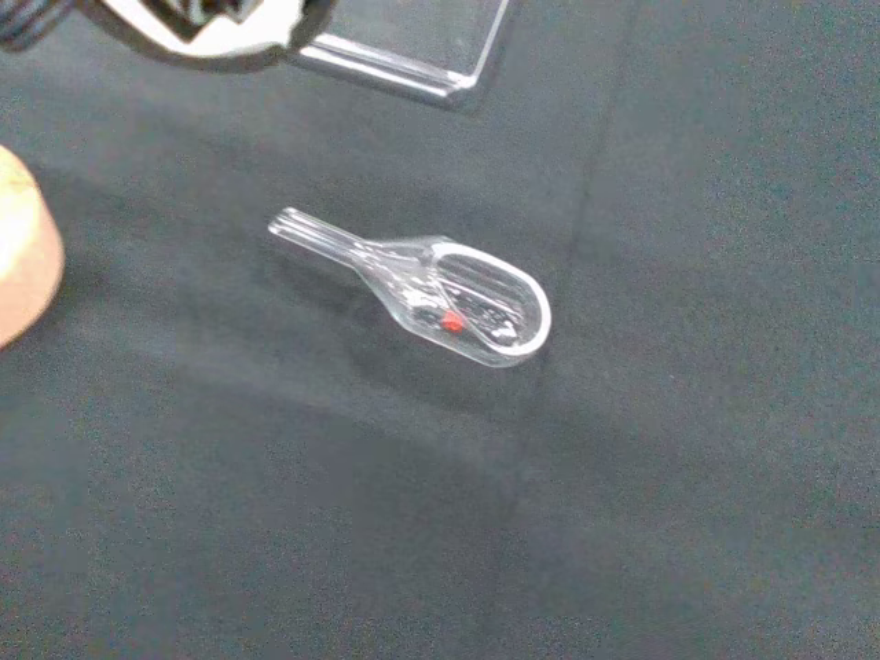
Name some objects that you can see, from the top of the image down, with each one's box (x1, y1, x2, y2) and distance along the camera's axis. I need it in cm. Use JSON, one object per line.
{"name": "clear plastic tray", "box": [293, 0, 517, 109], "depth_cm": 37.8}
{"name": "round wooden object", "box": [0, 147, 65, 349], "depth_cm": 27.4}
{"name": "clear plastic scoop", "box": [270, 208, 551, 367], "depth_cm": 29.4}
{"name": "small red object", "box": [441, 311, 465, 334], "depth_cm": 29.6}

